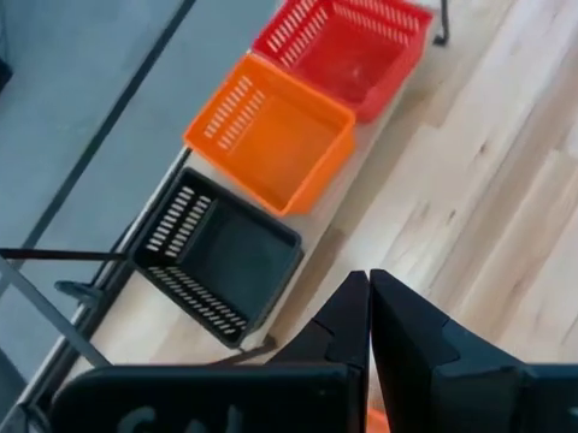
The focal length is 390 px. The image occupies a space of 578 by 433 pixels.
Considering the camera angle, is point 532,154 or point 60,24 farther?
point 60,24

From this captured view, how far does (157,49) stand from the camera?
1984 millimetres

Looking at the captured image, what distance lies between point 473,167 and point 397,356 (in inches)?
14.33

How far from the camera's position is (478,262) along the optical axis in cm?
36.0

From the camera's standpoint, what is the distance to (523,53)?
394 mm

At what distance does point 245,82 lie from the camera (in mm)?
424

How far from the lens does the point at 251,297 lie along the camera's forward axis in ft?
1.298

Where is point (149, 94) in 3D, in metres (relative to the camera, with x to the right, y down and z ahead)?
(-0.650, -0.577, 1.917)

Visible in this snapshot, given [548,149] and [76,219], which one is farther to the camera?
[76,219]

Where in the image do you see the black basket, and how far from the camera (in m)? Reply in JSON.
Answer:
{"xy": [218, 260], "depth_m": 0.424}

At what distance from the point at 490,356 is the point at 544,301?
34.1 centimetres

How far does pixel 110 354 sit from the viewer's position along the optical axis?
51.1cm

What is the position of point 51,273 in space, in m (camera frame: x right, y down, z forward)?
(-1.068, 0.259, 1.869)

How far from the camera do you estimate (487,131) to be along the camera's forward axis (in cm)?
38.9

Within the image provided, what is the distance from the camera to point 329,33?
0.441 metres

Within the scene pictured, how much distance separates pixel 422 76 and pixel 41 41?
2647 millimetres

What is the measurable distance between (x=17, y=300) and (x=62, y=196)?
1.704ft

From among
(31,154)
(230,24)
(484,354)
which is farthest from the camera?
(31,154)
